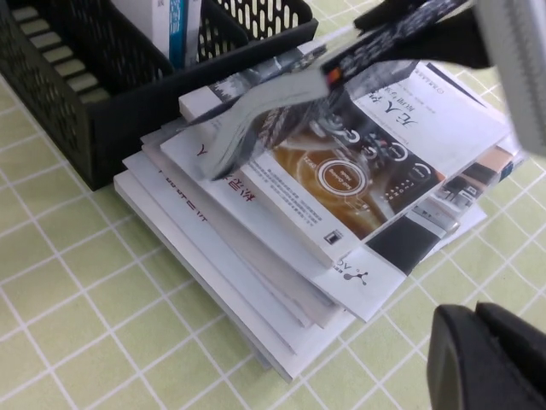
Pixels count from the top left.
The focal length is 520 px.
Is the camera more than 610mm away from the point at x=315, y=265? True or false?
False
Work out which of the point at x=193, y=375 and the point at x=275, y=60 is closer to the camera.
The point at x=193, y=375
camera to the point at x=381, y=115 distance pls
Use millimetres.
469mm
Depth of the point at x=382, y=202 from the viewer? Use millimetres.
405mm
